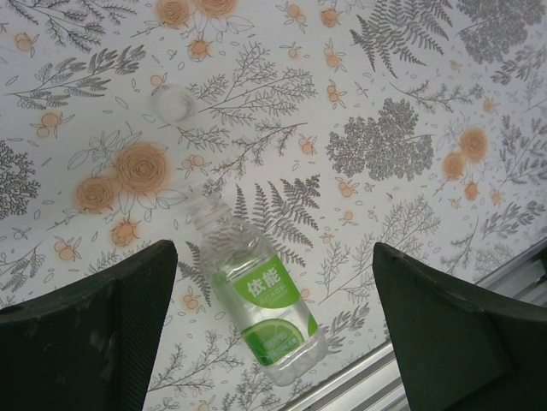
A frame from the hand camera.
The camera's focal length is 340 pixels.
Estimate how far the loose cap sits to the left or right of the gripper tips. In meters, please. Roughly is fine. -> 0.09 metres left
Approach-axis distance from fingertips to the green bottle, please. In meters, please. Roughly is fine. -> 0.02 metres
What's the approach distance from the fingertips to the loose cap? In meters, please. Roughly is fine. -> 0.17 metres
